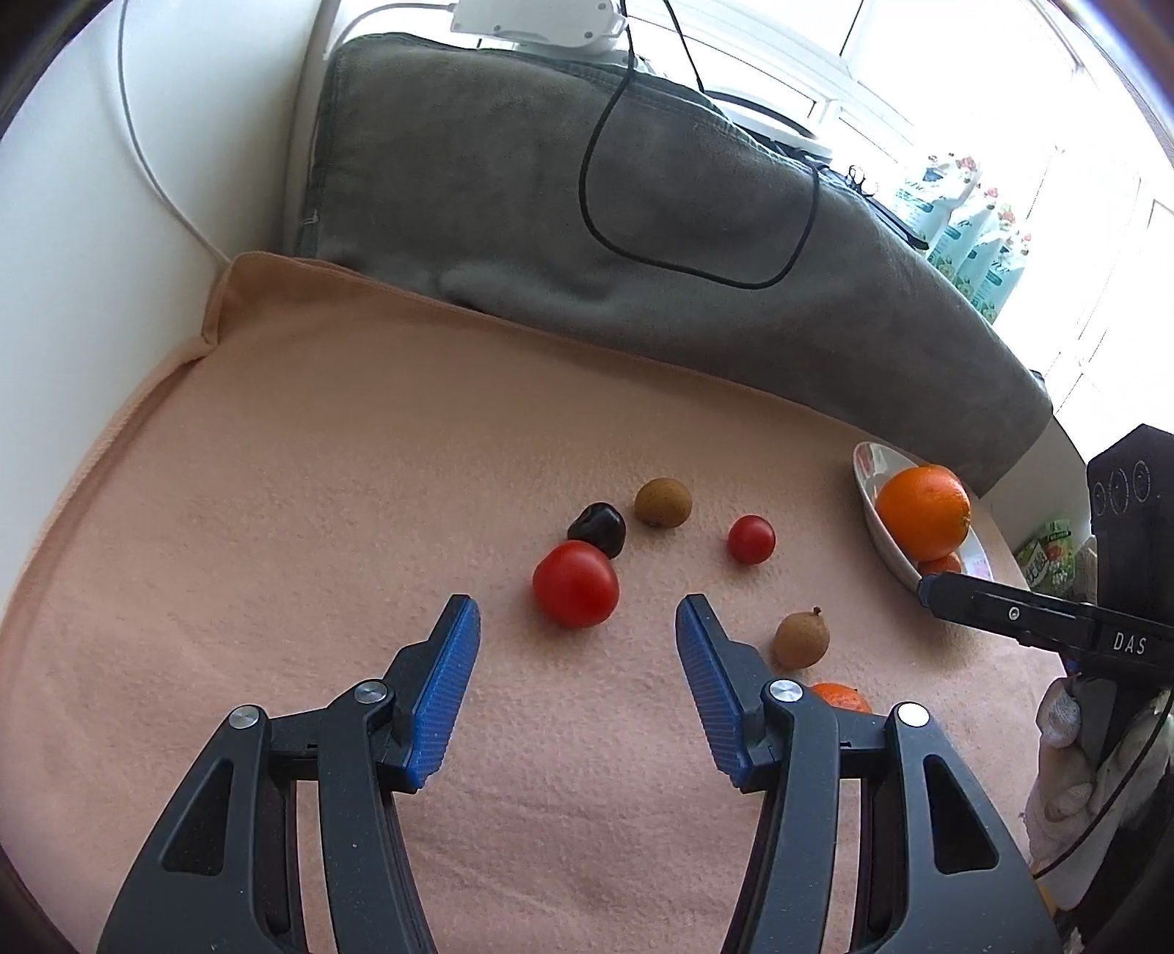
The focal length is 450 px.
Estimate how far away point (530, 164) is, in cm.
22.5
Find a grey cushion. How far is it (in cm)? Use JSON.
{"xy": [446, 157], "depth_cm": 22.1}
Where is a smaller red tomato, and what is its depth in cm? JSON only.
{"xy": [752, 538], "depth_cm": 21.5}
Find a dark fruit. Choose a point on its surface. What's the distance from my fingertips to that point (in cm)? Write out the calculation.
Where the fingertips would meet: at (577, 605), depth ≈ 13.1 cm
Dark fruit: at (601, 525), depth ≈ 19.0 cm
Ahead = object depth - fingertip depth = 19.0 - 13.1 = 5.9 cm
Right of the fingertips ≈ 1.0 cm
Down from the fingertips ≈ -1.9 cm
Straight-line distance = sqrt(ahead^2 + right^2 + down^2) = sqrt(5.9^2 + 1.0^2 + (-1.9)^2) = 6.3 cm
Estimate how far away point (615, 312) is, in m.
0.29
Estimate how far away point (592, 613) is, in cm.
16.2
